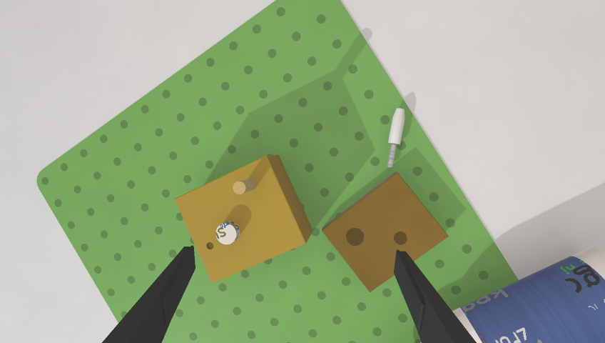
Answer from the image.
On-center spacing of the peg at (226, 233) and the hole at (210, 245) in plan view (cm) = 2 cm
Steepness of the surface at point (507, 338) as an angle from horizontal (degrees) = 30°
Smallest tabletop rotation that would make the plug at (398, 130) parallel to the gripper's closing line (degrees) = 82°
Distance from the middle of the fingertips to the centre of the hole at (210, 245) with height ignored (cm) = 8 cm
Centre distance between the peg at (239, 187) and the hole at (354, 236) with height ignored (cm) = 8 cm
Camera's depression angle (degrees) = 81°
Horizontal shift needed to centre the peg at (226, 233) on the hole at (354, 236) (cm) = 9 cm
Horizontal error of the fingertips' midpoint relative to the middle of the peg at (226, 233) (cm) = 6 cm
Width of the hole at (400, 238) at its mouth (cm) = 1 cm
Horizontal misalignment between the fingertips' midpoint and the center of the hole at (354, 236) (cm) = 3 cm
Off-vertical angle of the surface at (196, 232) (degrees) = 90°
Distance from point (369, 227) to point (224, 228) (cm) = 10 cm
